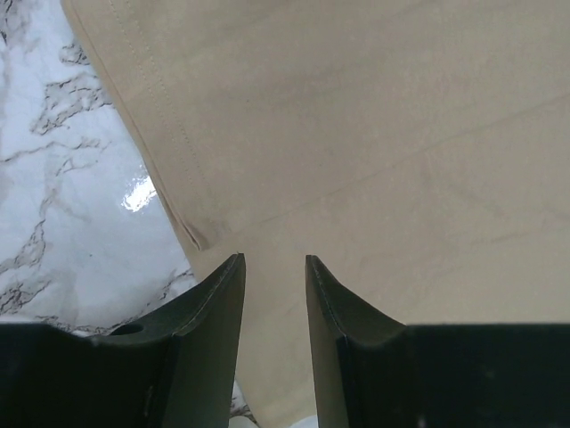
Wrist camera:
tool tip to the fabric @ 385,138, distance please
(Unit: centimeters)
=> The fabric @ 385,138 is 10.6 centimeters away.
